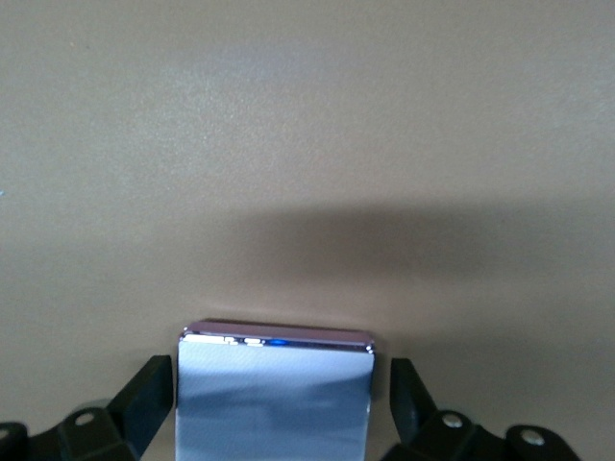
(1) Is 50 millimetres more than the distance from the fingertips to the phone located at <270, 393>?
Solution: Yes
